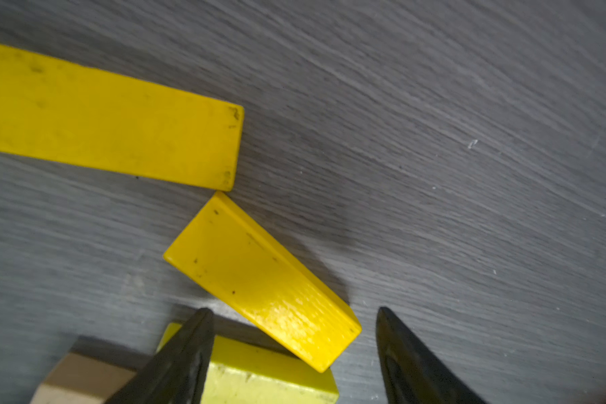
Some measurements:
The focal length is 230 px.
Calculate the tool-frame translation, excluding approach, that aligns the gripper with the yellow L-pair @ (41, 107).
Move the gripper 7.5 cm left and 7.9 cm up.

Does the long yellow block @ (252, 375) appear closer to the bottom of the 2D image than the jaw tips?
Yes.

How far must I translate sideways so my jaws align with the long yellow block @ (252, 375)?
About 1.6 cm left, I think.

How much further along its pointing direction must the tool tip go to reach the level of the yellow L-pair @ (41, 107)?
About 1.0 cm, forward only.

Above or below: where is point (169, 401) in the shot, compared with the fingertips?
Point (169, 401) appears below the fingertips in the shot.

